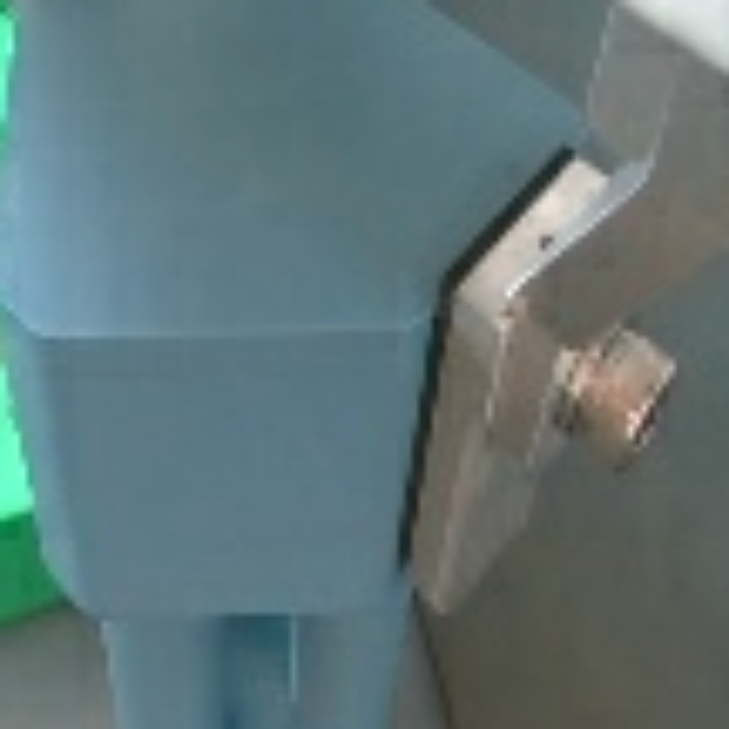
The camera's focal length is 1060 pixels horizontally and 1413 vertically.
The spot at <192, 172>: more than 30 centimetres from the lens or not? No.
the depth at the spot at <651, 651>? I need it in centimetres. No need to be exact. 32
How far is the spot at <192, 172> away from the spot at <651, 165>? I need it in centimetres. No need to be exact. 5
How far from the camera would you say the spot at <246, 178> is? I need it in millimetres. 115
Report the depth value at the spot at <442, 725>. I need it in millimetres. 370
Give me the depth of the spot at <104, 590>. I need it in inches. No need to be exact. 5
